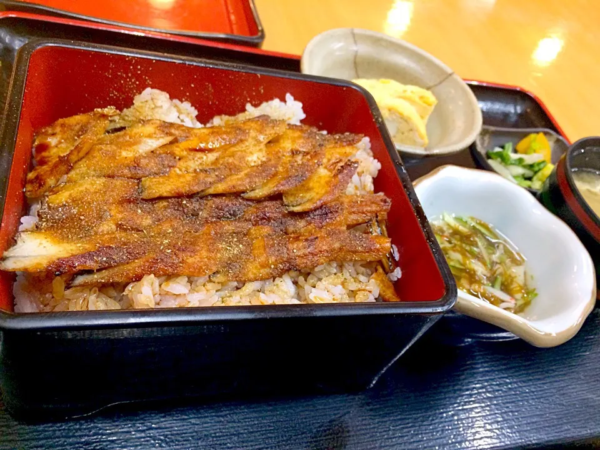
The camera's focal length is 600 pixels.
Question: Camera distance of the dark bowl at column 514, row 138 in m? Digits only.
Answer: 0.331

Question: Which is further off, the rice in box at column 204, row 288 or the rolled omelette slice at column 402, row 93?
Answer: rolled omelette slice

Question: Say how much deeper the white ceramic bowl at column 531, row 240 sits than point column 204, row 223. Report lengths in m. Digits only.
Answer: 0.058

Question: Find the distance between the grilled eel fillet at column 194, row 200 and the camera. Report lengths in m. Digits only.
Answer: 0.211

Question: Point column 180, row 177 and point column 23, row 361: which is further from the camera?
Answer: point column 180, row 177

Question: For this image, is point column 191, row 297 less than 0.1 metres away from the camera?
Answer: no

